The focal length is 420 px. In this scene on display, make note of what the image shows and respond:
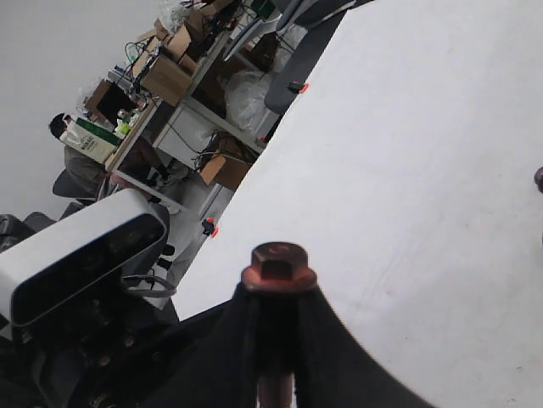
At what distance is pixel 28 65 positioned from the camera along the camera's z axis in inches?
121.14

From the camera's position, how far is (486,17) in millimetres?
423

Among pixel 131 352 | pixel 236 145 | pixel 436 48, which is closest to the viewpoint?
pixel 131 352

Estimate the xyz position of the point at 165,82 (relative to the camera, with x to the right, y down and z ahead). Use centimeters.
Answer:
(-51.5, -47.2, 194.3)

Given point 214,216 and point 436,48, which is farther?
point 214,216

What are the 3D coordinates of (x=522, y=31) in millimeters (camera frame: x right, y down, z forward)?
(220, -137, 374)

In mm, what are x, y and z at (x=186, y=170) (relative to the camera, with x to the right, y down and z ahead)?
(-741, -115, 3413)

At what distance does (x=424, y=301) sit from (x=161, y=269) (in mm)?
2353

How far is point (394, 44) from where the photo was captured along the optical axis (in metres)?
0.539

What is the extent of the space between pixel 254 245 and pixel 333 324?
0.466 m

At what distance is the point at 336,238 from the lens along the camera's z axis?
16.78 inches

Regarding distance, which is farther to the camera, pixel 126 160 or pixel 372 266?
pixel 126 160

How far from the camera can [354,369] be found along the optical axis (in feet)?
0.245

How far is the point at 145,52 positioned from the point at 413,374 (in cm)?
231.7

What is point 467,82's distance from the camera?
1.299ft

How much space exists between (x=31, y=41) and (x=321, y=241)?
3.376 m

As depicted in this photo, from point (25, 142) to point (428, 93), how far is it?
3410mm

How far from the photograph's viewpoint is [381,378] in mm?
72

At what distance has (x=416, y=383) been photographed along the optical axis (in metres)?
0.279

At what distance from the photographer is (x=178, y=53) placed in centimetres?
205.5

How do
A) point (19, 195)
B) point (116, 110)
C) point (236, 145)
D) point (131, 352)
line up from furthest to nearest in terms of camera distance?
point (19, 195), point (116, 110), point (236, 145), point (131, 352)

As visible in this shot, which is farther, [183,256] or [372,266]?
[183,256]

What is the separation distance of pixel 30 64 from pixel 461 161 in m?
3.470
